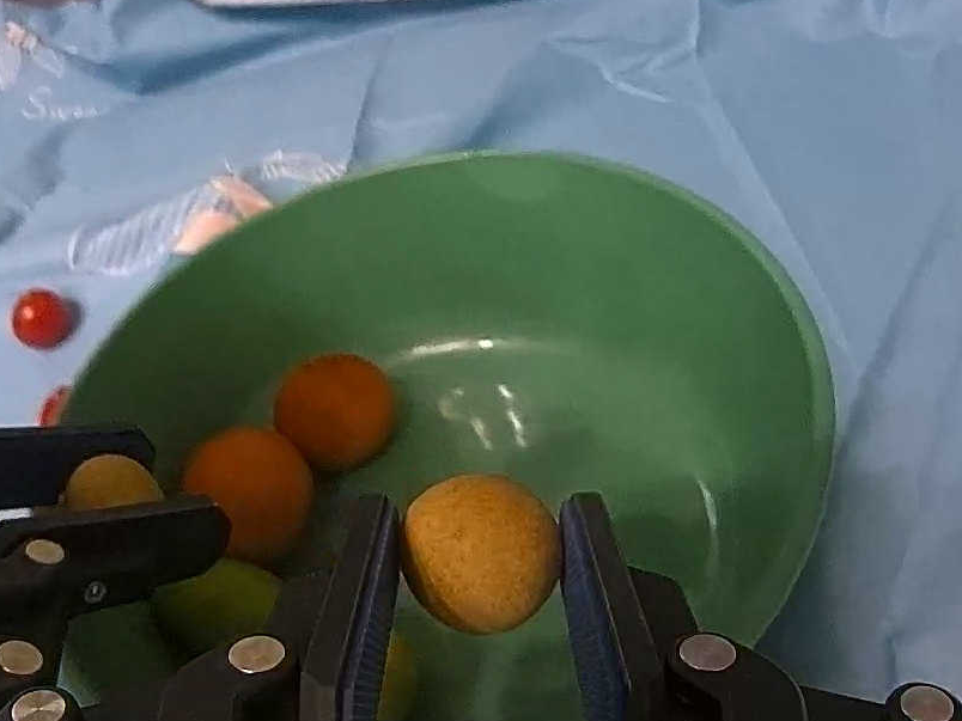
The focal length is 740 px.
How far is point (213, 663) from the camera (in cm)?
7.5
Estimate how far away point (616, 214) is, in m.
0.23
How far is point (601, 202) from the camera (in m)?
0.23
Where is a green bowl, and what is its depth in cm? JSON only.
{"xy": [566, 322], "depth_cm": 25.3}
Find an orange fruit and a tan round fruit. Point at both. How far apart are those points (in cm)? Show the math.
Orange fruit: pixel (334, 409), depth ≈ 23.6 cm
Tan round fruit: pixel (480, 538), depth ≈ 10.7 cm
Offset in the image plane ≈ 4.7 cm
Depth offset = 23.6 - 10.7 = 12.9 cm
Total distance = sqrt(offset in the image plane^2 + depth offset^2) = sqrt(4.7^2 + 12.9^2) = 13.7 cm
